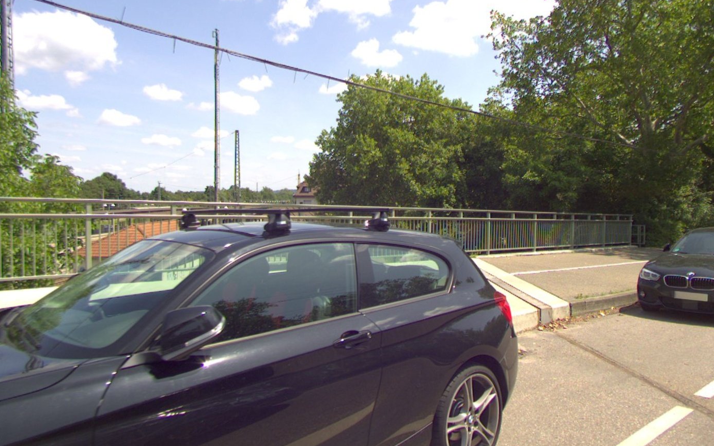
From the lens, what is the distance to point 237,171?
213 ft

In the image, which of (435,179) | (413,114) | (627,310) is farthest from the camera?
(413,114)

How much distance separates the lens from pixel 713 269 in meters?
7.81

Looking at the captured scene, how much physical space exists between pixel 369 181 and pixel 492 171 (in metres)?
26.4

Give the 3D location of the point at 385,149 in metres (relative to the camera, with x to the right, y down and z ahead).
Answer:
(2.66, -6.70, 48.81)

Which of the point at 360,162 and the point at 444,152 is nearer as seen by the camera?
the point at 444,152

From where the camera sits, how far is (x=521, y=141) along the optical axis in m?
25.0

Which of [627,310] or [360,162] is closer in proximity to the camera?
[627,310]

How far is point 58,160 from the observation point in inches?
554

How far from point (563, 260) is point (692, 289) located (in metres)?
5.78

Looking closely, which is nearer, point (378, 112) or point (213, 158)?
point (378, 112)

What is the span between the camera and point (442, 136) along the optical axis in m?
26.5

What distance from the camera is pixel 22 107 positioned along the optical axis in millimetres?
10774

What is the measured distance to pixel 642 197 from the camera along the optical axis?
76.8 ft

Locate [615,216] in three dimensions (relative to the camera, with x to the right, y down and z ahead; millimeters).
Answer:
(11788, -305, 23830)

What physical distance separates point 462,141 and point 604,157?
22.3 ft

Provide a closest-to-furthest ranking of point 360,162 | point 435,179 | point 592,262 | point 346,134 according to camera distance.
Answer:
point 592,262 < point 435,179 < point 360,162 < point 346,134

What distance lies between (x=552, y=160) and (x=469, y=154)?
4.46m

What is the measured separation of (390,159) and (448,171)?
29085mm

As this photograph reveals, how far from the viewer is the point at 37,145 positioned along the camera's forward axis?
38.8 feet

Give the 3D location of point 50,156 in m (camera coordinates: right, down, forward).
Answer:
(-8.47, -1.79, 13.88)

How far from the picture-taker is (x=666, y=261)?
8338 millimetres

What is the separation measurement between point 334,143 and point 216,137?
13046 mm
